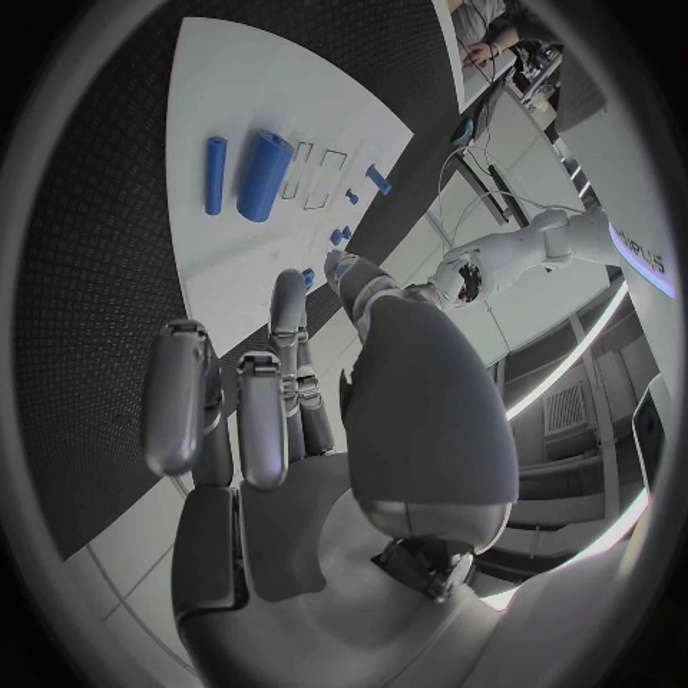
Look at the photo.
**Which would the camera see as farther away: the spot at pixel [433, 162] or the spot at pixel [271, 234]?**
Between the spot at pixel [433, 162] and the spot at pixel [271, 234], the object deeper in the scene is the spot at pixel [433, 162].

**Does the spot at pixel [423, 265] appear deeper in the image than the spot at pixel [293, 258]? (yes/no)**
Yes.

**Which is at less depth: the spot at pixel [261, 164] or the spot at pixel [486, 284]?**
Between the spot at pixel [261, 164] and the spot at pixel [486, 284], the one closer to the camera is the spot at pixel [261, 164].

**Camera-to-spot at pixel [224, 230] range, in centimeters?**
The spot at pixel [224, 230] is at a depth of 15.7 centimetres.

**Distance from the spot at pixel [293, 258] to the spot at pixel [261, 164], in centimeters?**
Taking depth into account, the spot at pixel [261, 164] and the spot at pixel [293, 258] are 19.9 centimetres apart.

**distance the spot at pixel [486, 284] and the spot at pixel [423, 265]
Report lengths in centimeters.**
The estimated distance from the spot at pixel [423, 265] to the spot at pixel [486, 284] is 143.3 centimetres.

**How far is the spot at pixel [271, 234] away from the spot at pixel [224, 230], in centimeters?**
The estimated distance from the spot at pixel [224, 230] to the spot at pixel [271, 234] is 7.3 centimetres.

